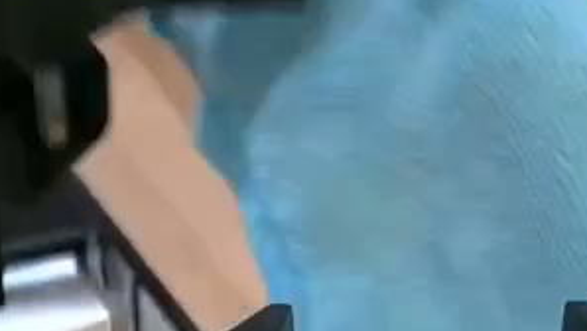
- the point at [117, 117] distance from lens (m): 0.363
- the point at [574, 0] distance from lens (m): 0.138
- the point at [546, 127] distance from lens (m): 0.144
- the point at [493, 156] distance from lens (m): 0.158
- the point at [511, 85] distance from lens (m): 0.150
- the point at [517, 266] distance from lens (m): 0.158
